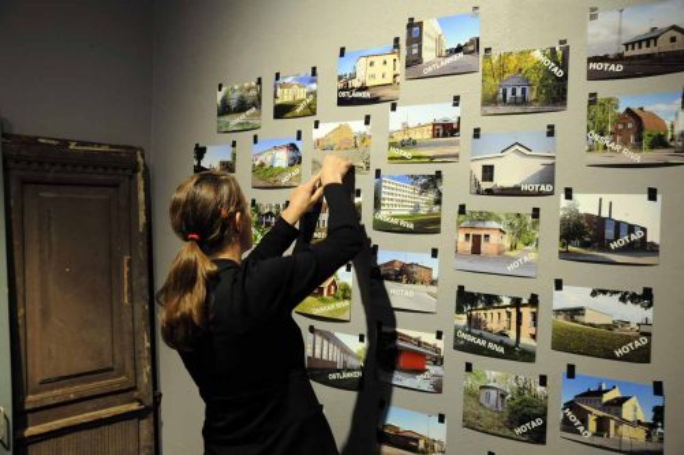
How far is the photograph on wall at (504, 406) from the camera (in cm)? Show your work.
Opposite edges: (462, 406), (547, 406)
Real span ≈ 20.6 cm
Span in pixels = 547 - 462 = 85 px
Focal length ≈ 560 px
Depth = focal length · real span / span in pixels = 560 · 20.6 / 85 = 135.7 cm
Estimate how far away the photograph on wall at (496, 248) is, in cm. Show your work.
Opposite edges: (455, 243), (538, 243)
Real span ≈ 20.1 cm
Span in pixels = 538 - 455 = 83 px
Depth = focal length · real span / span in pixels = 560 · 20.1 / 83 = 135.6 cm
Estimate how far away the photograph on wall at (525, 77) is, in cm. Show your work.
Opposite edges: (481, 77), (568, 77)
Real span ≈ 20.3 cm
Span in pixels = 568 - 481 = 87 px
Depth = focal length · real span / span in pixels = 560 · 20.3 / 87 = 130.7 cm
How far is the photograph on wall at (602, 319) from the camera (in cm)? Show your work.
Opposite edges: (552, 323), (653, 323)
Real span ≈ 22.2 cm
Span in pixels = 653 - 552 = 101 px
Depth = focal length · real span / span in pixels = 560 · 22.2 / 101 = 123.1 cm
